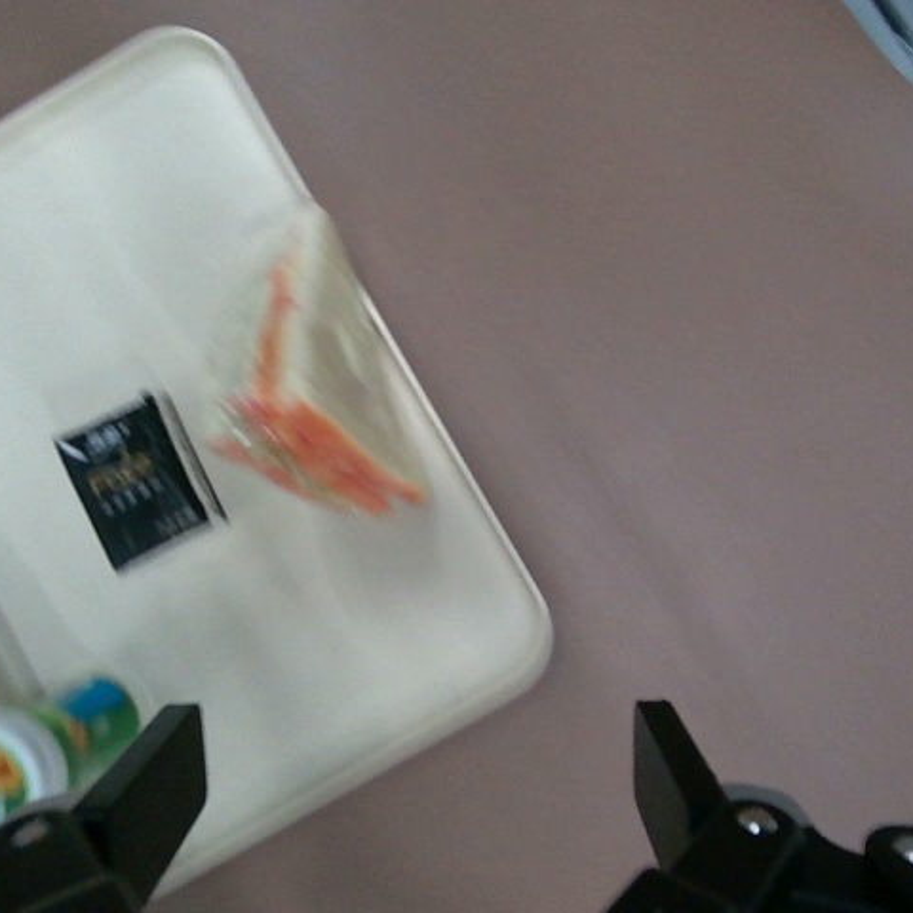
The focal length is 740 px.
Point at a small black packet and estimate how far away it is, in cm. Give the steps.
Location: (135, 489)
Opposite edges: (108, 417), (169, 541)
Size in the image = √((169 - 108)² + (541 - 417)²) = 138 px
Actual size ≈ 6.7 cm
Depth = focal length · actual size / size in the image = 740 · 6.7 / 138 = 35.9 cm
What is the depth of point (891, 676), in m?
0.355
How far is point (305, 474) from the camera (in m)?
0.309
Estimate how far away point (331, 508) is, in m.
0.369
